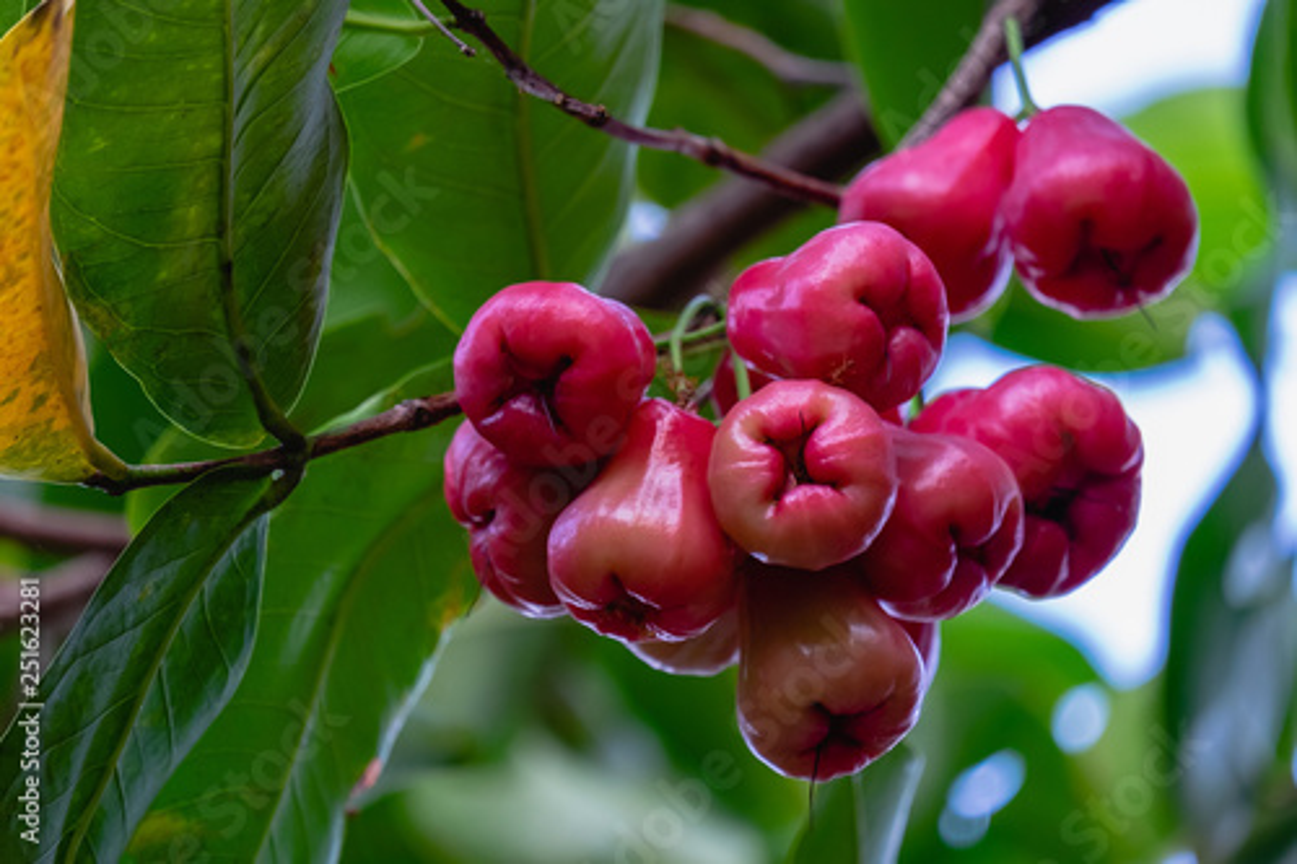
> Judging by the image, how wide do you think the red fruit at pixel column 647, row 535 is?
49 millimetres.
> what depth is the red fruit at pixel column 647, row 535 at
477 millimetres.
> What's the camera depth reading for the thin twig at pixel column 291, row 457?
510 millimetres.
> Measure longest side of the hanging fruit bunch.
162 millimetres.
